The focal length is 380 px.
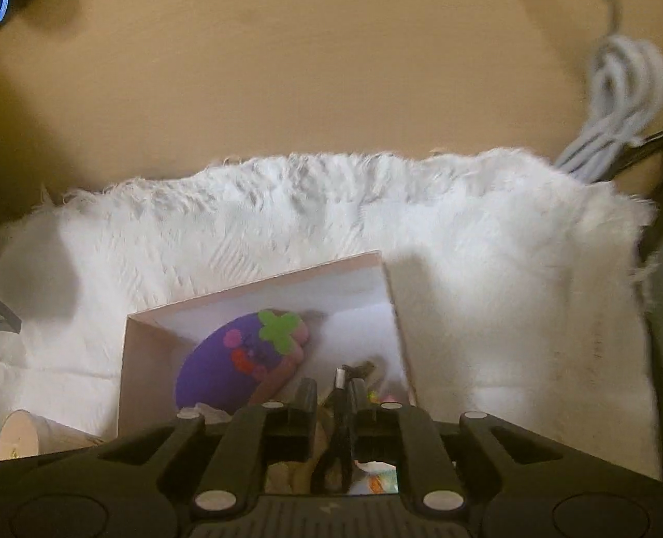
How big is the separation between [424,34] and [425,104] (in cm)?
6.2

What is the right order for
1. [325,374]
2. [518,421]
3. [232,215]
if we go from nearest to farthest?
[518,421], [325,374], [232,215]

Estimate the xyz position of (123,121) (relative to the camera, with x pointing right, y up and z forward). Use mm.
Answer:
(-189, 139, 301)

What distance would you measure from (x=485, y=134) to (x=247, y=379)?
27.0 cm

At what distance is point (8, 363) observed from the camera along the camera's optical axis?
0.326 meters

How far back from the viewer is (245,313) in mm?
268

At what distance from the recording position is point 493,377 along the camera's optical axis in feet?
0.766

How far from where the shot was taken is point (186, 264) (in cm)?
30.8

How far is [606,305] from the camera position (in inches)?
9.16

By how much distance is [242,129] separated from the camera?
0.313 metres

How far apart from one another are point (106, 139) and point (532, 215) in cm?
38.8

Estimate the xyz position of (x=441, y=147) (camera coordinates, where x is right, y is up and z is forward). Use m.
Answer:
(0.095, 0.106, 0.316)

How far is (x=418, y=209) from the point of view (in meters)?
0.310

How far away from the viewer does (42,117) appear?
0.284 meters

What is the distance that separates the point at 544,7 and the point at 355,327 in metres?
0.274

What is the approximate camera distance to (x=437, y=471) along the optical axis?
0.205 feet

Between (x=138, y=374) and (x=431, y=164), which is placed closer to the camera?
(x=138, y=374)

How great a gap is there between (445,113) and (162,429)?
298 mm

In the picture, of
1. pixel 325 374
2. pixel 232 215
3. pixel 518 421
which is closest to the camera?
pixel 518 421

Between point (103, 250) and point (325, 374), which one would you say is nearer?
point (325, 374)

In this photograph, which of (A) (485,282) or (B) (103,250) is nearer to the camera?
(A) (485,282)

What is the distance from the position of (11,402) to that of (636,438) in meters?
0.583

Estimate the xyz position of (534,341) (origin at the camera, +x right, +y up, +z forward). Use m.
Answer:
(0.140, -0.047, 0.238)
